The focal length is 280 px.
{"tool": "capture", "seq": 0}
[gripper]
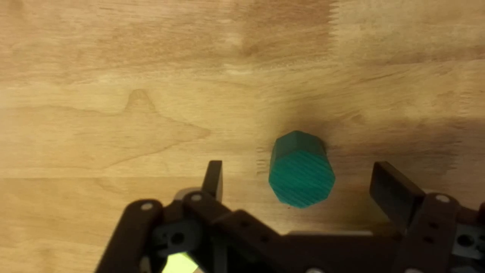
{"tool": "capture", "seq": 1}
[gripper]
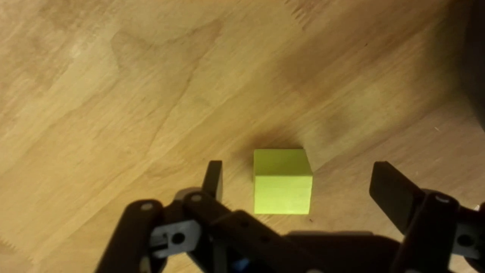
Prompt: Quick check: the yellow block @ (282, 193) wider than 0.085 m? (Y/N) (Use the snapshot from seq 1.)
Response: N

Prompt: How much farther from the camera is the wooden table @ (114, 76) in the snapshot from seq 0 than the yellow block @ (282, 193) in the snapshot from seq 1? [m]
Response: 0.035 m

